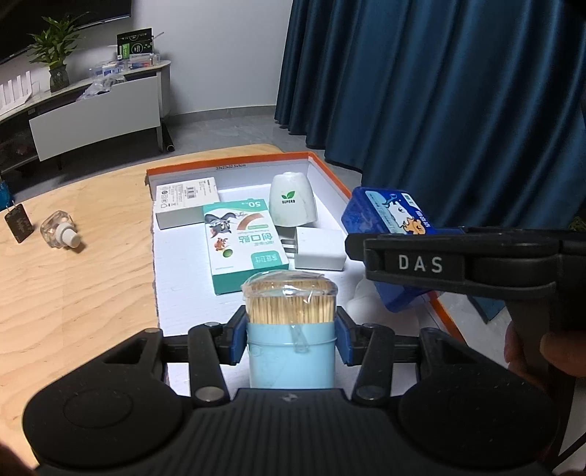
Would the point seen at (293, 200) be farther from the viewpoint than the light blue toothpick jar seen at (290, 348)?

yep

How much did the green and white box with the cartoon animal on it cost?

I can't tell from the photo.

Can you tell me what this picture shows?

A black gripper holds a clear-topped container of toothpicks over a white box with an orange rim, which has several small packages in it and sits on a wooden table.

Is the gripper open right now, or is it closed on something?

It's closed around a container of toothpicks.

Quick one: the green bandage box seen at (244, 244) or the white carton seen at (185, 203), which is farther out from the camera?

Of the white carton seen at (185, 203) and the green bandage box seen at (244, 244), the one with the larger depth is the white carton.

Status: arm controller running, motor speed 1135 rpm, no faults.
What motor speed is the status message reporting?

The reported motor speed is 1135 rpm.

